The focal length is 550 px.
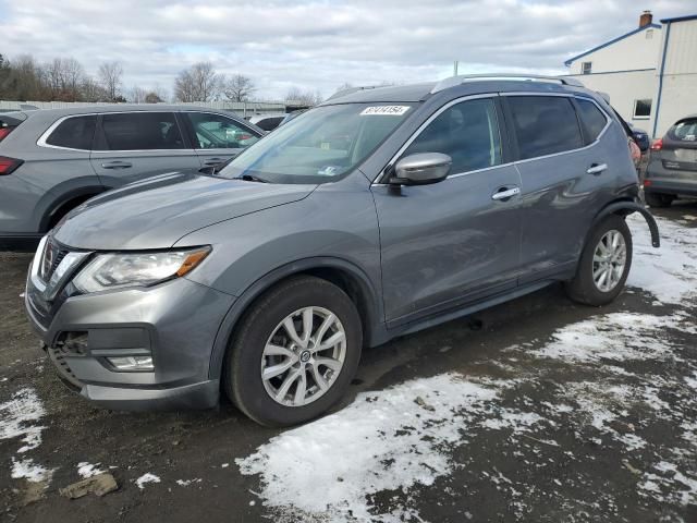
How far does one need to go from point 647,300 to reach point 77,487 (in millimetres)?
4626

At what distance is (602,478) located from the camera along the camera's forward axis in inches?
99.0

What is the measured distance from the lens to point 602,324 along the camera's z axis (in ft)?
14.3

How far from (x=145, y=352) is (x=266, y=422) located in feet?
2.42

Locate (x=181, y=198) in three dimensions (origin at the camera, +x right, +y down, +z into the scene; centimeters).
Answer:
(-89, -33, 292)

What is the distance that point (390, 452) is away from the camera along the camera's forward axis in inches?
106

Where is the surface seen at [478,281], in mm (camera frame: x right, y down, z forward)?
(855, 132, 3625)

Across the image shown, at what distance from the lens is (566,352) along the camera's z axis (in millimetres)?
3852

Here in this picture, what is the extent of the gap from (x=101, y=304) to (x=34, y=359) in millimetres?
1823

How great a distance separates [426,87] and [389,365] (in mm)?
1852

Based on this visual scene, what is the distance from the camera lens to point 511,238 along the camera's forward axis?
3738mm

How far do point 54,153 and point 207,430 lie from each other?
152 inches

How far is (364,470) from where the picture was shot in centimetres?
258

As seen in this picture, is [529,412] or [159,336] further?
[529,412]

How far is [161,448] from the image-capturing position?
9.14 ft

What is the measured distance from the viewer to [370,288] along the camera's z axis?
3.04 m

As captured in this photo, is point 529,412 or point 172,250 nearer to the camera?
point 172,250

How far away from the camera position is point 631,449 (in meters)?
2.73

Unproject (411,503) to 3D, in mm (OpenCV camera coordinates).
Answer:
(269, 1039, 2365)

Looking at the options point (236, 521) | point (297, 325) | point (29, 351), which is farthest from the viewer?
point (29, 351)

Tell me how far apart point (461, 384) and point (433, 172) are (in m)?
1.31

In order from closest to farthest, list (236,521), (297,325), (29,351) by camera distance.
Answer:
(236,521)
(297,325)
(29,351)

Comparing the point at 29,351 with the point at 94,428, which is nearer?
the point at 94,428
